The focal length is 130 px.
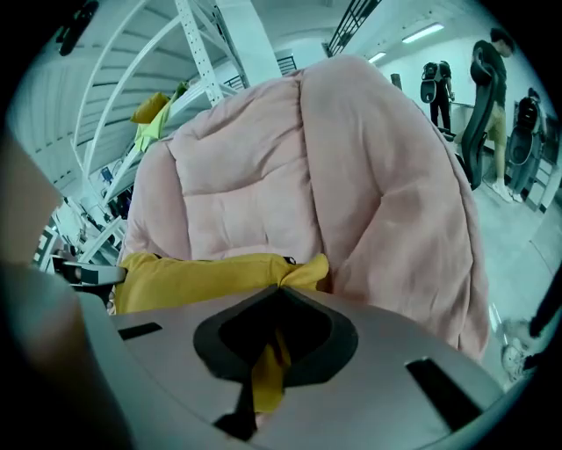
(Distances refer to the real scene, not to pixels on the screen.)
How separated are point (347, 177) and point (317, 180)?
6.3 cm

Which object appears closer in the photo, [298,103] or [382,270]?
[382,270]

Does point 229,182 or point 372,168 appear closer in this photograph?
point 372,168

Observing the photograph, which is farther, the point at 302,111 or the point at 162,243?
the point at 162,243

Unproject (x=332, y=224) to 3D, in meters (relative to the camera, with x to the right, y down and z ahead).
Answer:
(0.075, 0.004, 0.191)

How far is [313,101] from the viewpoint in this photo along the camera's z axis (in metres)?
0.181

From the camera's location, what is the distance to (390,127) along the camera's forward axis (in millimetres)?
91

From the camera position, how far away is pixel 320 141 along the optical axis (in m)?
0.182

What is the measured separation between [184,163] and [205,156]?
7.1 centimetres

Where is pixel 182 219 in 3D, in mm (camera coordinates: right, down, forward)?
(-272, -8, 312)

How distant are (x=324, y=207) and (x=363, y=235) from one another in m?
0.075

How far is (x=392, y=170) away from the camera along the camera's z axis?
0.099 metres

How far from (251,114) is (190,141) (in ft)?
0.548

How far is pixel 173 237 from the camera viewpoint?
291 millimetres

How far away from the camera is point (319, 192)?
0.677 ft

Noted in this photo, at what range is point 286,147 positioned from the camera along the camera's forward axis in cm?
23.6

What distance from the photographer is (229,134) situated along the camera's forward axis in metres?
0.237

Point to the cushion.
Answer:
(203,277)
